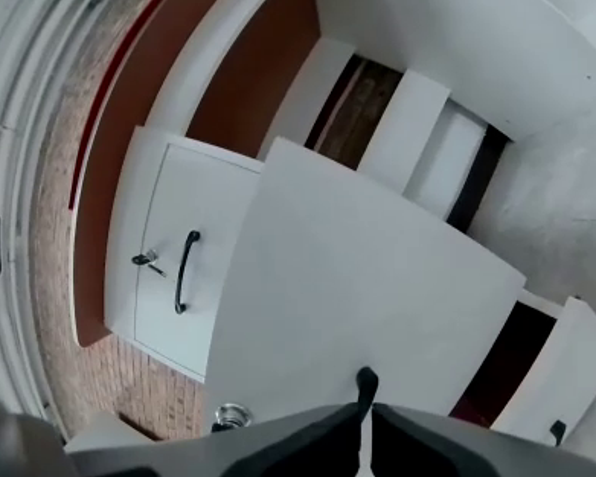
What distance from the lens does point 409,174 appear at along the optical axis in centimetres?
61.5

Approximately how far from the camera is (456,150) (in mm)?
673

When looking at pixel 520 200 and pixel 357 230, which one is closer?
pixel 357 230

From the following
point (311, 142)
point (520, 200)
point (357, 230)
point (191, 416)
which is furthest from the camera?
point (191, 416)

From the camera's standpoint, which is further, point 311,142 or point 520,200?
point 311,142

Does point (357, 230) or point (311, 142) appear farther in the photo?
point (311, 142)

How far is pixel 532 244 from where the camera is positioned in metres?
0.34

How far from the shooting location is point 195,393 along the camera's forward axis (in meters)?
1.02

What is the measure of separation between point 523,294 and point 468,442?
0.645 feet

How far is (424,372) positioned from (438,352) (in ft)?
0.05

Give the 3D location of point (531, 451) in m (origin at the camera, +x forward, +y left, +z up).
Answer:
(0.025, -0.064, -0.059)

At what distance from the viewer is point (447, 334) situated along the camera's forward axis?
0.11m

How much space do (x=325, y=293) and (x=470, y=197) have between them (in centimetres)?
81.6

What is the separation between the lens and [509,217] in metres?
0.46

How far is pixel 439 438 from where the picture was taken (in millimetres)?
46

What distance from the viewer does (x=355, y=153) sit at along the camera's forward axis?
804 millimetres

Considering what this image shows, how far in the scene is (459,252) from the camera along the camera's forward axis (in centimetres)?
10.4

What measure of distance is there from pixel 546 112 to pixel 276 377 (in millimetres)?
814

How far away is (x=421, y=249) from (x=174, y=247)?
307mm

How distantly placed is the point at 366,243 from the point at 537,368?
5.43 inches

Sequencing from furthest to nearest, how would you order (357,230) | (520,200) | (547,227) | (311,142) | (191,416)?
(191,416)
(311,142)
(520,200)
(547,227)
(357,230)

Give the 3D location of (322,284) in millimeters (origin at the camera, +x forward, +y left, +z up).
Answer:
(109, -11, -22)

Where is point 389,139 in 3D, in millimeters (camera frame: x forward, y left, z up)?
(625, -246, 296)
